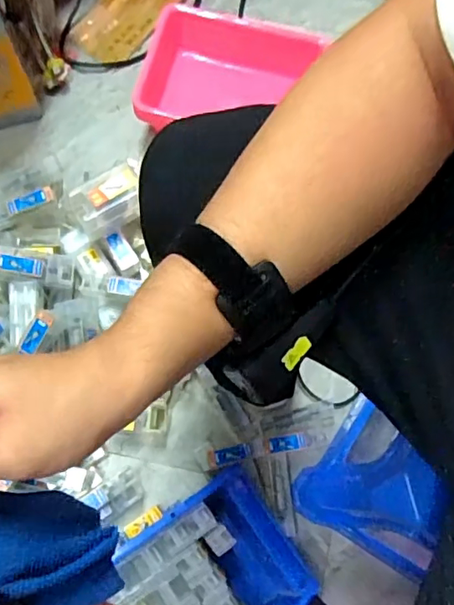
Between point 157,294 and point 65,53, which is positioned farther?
point 65,53

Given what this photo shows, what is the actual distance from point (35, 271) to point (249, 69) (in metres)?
0.502

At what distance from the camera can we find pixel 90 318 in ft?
2.510

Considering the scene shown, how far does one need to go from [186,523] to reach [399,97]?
0.564 meters

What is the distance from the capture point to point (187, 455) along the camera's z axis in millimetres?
772

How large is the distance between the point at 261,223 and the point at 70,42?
86.7 cm

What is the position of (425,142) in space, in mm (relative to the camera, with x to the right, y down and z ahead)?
(98, -76, 288)

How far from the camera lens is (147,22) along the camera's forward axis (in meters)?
1.013

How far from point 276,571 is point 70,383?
1.889 feet

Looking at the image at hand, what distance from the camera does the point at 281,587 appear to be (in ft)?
2.199

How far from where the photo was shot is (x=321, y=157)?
0.274m

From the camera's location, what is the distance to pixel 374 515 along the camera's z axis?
568 millimetres

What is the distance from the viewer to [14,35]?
0.860 metres

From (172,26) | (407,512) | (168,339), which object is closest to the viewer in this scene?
(168,339)

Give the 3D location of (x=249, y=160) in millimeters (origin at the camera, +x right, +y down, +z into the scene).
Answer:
(10, -70, 290)

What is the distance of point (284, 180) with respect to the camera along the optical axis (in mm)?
276

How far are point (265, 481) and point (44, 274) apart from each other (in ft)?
1.448

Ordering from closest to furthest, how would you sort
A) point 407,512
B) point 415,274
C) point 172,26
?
point 415,274, point 407,512, point 172,26

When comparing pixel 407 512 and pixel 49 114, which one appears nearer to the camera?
pixel 407 512

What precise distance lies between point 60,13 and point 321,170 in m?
0.865

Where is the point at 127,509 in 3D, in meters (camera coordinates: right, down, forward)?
(-0.145, 0.303, 0.721)

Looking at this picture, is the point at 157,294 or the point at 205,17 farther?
the point at 205,17

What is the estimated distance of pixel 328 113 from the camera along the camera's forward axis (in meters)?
0.279
